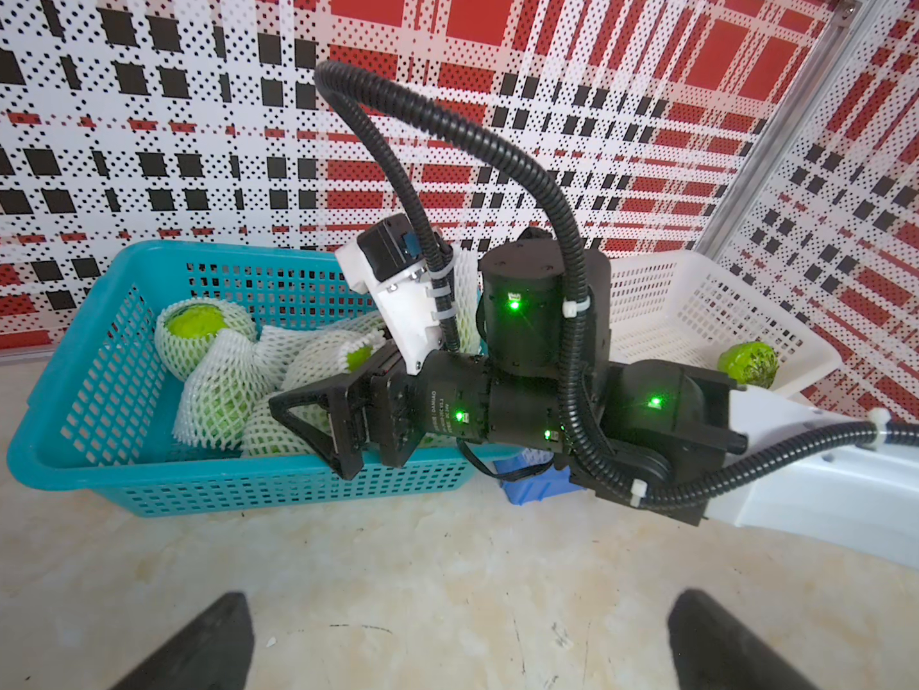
Lining my fingers up with the teal basket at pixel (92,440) takes a sideways move of eleven inches to the left.
In the gripper's forward direction, the gap from the tips to the teal basket measures eight inches.
